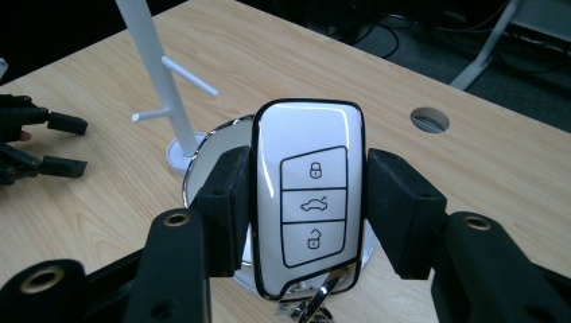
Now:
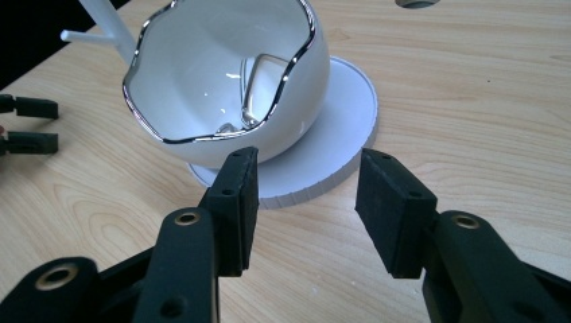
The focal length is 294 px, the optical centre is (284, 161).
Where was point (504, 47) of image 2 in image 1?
[483, 201]
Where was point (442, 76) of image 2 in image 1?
hidden
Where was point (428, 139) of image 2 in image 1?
hidden
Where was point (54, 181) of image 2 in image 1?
[78, 209]
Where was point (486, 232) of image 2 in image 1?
on the gripper
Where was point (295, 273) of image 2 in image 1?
out of view
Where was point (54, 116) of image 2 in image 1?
[81, 133]
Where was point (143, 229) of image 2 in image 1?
hidden
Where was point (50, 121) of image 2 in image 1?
[75, 136]
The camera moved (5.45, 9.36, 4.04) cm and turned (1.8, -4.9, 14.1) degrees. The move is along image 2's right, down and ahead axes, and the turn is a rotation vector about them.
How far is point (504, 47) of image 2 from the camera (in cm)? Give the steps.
In image 1: (483, 201)
Lens distortion: small
With the camera's turn undone = (483, 201) rotated by (-1.8, 4.9, -14.1) degrees = (528, 157)
Disparity in y = 157 - 47 = 110 px
Pixels from centre = 157 - 161 = -4 px
Depth = (focal length * move down - pixels from centre * move ahead) / disparity = (294 * 9.36 - (-4) * 4.04) / 110 = (2751.84 - (-16.16)) / 110 = 2768 / 110 = 25.2 cm
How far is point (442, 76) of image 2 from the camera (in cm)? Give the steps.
In image 1: hidden, so can't triangulate
Estimated depth ≈ 24.7 cm
